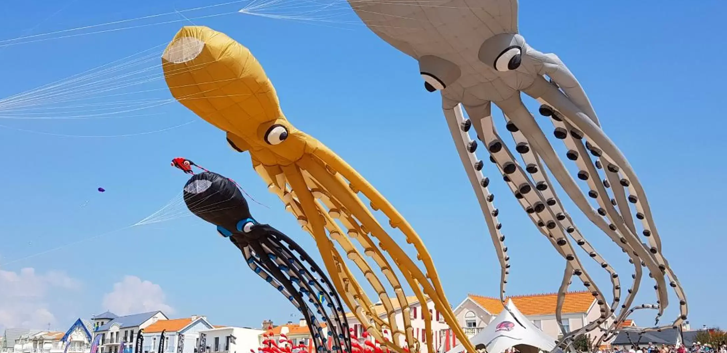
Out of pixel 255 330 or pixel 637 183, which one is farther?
pixel 255 330

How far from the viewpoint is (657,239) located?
63.8ft

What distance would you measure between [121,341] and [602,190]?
65893 millimetres

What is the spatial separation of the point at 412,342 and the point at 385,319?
27.3m

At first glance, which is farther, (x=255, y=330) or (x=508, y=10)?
(x=255, y=330)

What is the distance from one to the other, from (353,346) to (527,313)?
86.5 feet

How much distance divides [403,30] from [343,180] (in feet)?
14.1

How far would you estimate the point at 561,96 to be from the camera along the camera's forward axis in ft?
58.5

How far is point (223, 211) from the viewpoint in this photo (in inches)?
912

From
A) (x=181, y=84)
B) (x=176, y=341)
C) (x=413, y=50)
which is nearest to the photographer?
(x=181, y=84)

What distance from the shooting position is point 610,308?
23.2m

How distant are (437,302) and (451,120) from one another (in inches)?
203

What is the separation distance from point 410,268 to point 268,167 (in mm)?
4783

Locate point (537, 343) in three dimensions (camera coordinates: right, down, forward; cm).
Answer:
(830, 800, 3143)

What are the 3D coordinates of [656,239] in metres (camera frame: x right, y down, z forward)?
(8.61, 1.85, 19.42)

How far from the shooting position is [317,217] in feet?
56.9

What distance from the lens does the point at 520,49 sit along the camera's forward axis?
17137 millimetres

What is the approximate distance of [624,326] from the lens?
6069 cm

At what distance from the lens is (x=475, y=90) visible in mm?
18104

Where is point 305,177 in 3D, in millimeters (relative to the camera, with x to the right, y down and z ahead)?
(-1647, 31, 18327)

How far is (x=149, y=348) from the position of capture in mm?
72216

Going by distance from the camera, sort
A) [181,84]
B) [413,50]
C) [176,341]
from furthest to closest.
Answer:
[176,341] → [413,50] → [181,84]
